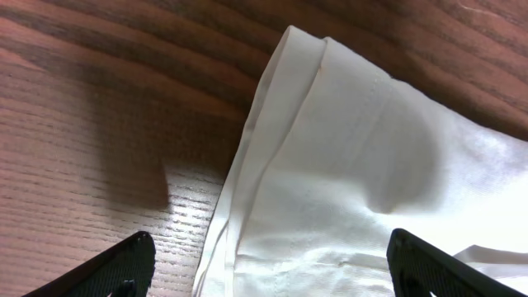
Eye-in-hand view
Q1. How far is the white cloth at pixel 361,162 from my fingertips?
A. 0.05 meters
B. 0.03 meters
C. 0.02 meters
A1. A

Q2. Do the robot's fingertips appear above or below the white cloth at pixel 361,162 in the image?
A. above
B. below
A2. B

